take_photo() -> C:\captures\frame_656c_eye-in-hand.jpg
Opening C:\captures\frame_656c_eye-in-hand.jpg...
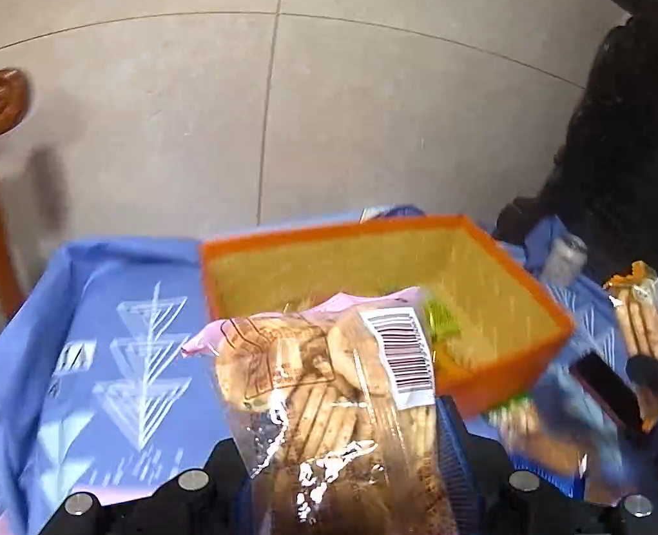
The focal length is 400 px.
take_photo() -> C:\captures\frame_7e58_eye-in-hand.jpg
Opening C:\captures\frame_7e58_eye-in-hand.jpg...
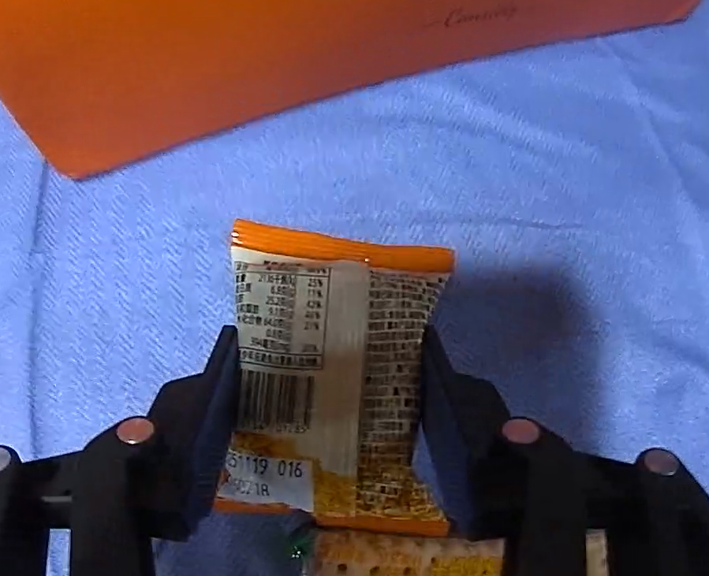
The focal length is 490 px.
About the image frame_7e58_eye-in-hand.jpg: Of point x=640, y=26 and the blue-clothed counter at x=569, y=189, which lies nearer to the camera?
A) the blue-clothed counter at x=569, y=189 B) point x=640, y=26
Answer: A
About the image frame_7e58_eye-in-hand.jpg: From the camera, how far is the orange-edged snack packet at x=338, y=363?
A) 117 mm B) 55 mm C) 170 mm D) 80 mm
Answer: A
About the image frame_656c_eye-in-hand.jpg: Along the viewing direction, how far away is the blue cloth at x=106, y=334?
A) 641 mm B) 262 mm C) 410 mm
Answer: C
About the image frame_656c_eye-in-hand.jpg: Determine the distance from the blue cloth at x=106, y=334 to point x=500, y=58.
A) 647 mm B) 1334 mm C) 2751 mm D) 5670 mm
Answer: A
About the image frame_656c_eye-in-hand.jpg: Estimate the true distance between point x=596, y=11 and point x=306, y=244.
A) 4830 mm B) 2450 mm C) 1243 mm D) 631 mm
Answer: D
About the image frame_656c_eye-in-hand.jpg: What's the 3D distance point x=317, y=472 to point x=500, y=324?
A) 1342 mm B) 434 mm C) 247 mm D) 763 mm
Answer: B
